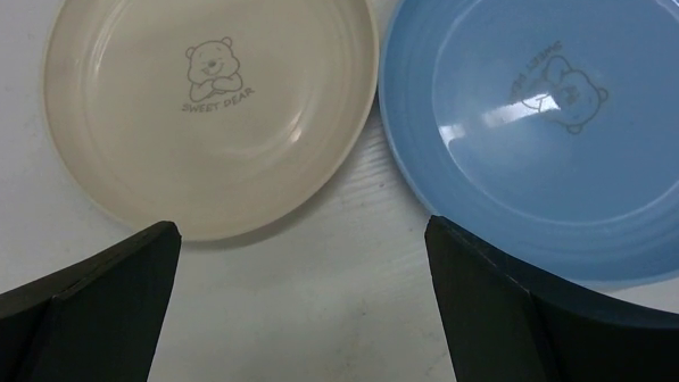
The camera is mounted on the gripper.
If this photo were printed on thin paper and viewed from the back against a light, which side would the round cream plate seen at (x=213, y=54) be on, right or left?
(a) left
(b) right
Answer:
(b) right
If the round cream plate seen at (x=213, y=54) were dragged vertically to the bottom of the photo, would the bottom-right quarter contain it?
(a) yes
(b) no
Answer:
(b) no
